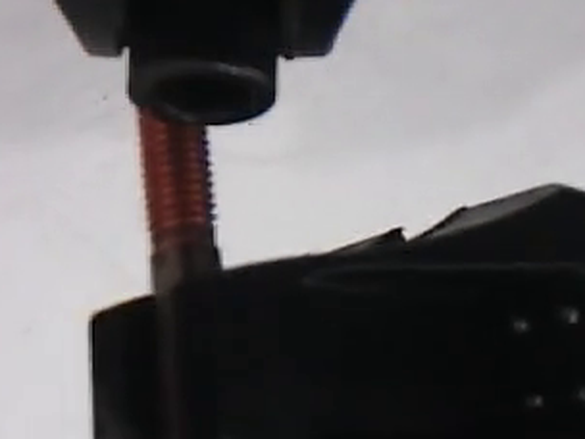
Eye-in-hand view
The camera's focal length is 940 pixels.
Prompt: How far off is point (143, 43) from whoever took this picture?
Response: approx. 10.2 cm

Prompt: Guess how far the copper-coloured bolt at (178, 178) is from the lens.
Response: approx. 11.6 cm

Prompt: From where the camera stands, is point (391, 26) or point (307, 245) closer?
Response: point (391, 26)

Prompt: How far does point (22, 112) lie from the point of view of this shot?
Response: approx. 30.2 cm

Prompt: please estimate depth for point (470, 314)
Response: approx. 12.3 cm

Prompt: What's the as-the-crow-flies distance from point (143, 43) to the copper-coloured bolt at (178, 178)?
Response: approx. 2.0 cm

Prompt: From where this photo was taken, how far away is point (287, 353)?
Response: approx. 11.4 cm

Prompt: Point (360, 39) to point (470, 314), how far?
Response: approx. 23.9 cm

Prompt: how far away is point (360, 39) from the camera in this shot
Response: approx. 34.8 cm

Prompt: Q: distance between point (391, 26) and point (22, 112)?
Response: approx. 13.8 cm

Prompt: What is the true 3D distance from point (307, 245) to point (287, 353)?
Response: approx. 32.2 cm

